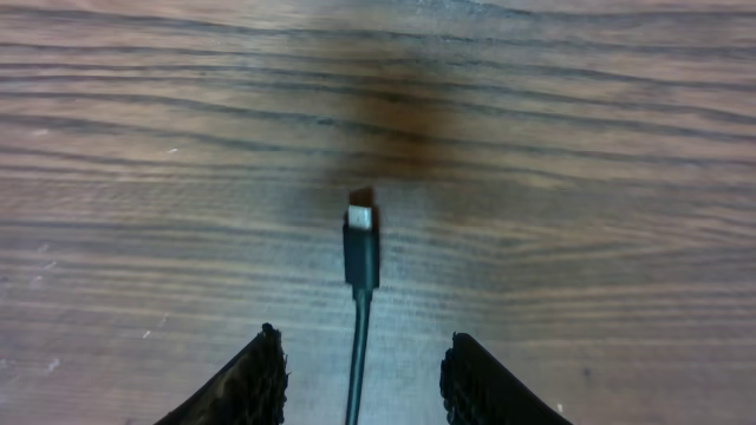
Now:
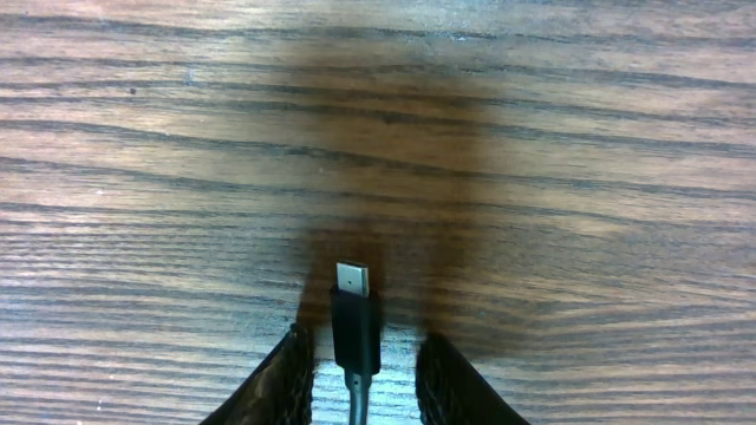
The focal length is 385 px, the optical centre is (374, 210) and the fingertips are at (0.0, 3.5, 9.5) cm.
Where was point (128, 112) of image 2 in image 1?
[198, 89]
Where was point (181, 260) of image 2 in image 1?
[233, 204]
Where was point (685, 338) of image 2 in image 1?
[608, 267]
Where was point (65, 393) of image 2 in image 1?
[137, 309]
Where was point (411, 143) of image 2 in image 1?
[408, 117]
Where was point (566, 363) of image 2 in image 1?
[521, 286]
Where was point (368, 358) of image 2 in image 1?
[373, 278]
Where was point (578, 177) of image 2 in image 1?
[531, 145]
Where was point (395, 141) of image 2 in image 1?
[396, 115]
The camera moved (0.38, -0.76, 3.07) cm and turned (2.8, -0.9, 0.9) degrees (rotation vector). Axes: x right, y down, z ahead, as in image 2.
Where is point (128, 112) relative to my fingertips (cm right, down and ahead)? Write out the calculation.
Same point in image 1: (198, 89)
Lens distortion: small
With the camera's turn undone = (198, 89) rotated by (-2.8, 0.9, -0.9) degrees = (206, 113)
Parallax in x = 206 - 128 = 78 px
Pixels from centre = 206 - 374 = -168 px
Depth = (focal length * move right - pixels from centre * move ahead) / parallax = (385 * 0.38 - (-168) * 3.07) / 78 = (146.3 - (-515.76)) / 78 = 662.06 / 78 = 8.5 cm
Right of the camera = (x - centre x) * depth / focal length = (128 - 374) * 8.5 / 385 = -5.4 cm
Down from the camera = (y - centre y) * depth / focal length = (112 - 210) * 8.5 / 385 = -2.2 cm
Offset = (right, down, depth) - fingertips = (-5.4, -2.2, 8.5) - (0.0, 3.5, 9.5) = (-5.4, -5.7, -1.0) cm
Would the fingertips close on that exact spot? no
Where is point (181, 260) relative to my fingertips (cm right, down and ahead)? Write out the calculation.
Same point in image 1: (233, 204)
Lens distortion: small
With the camera's turn undone = (233, 204) rotated by (-2.8, 0.9, -0.9) degrees = (240, 225)
Parallax in x = 240 - 181 = 59 px
Pixels from centre = 240 - 374 = -134 px
Depth = (focal length * move right - pixels from centre * move ahead) / parallax = (385 * 0.38 - (-134) * 3.07) / 59 = (146.3 - (-411.38)) / 59 = 557.68 / 59 = 9.5 cm
Right of the camera = (x - centre x) * depth / focal length = (181 - 374) * 9.5 / 385 = -4.8 cm
Down from the camera = (y - centre y) * depth / focal length = (260 - 210) * 9.5 / 385 = 1.2 cm
Offset = (right, down, depth) - fingertips = (-4.8, 1.2, 9.5) - (0.0, 3.5, 9.5) = (-4.8, -2.3, 0.0) cm
Would the fingertips close on that exact spot? no
